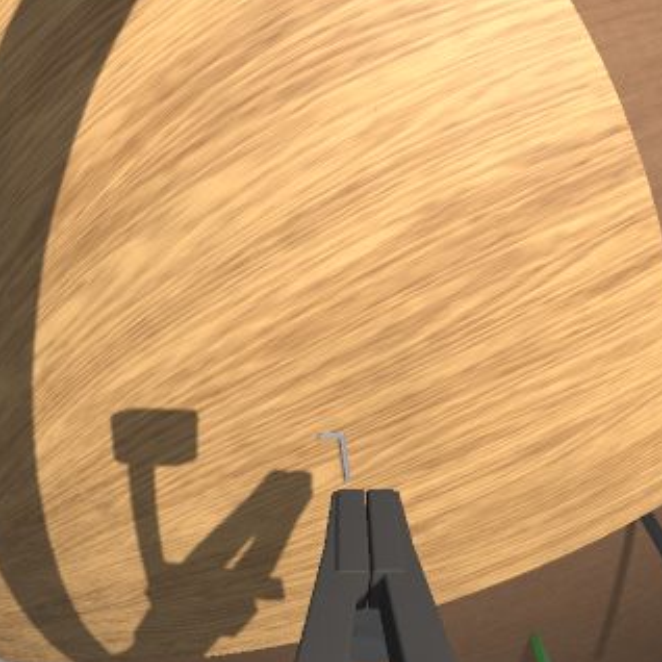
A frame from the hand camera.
which direction should the robot hand go, and how much, to face the spot at pixel <30, 577> straight on
[1] 32.2 centimetres to the left, then 23.0 centimetres down
[2] 32.2 centimetres to the right, then 23.0 centimetres down
[3] 32.2 centimetres to the left, then 23.0 centimetres up
[4] 32.2 centimetres to the right, then 23.0 centimetres up
Answer: [1] 32.2 centimetres to the left, then 23.0 centimetres down
How far left/right must the TCP travel to sit in line with the hex key?
Answer: 0.7 centimetres to the left
Exercise: find the lateral displacement from the fingertips to the spot at pixel <267, 459>.
[1] 4.8 centimetres to the left
[2] 4.8 centimetres to the right
Answer: [1] 4.8 centimetres to the left
How far back from the lens is the hex key?
[1] 22.6 centimetres
[2] 37.0 centimetres
Answer: [1] 22.6 centimetres
Project the fingertip-to-spot at pixel <30, 577> vector onto the approach axis: how long is it?
[1] 17.4 centimetres
[2] 8.5 centimetres
Answer: [2] 8.5 centimetres
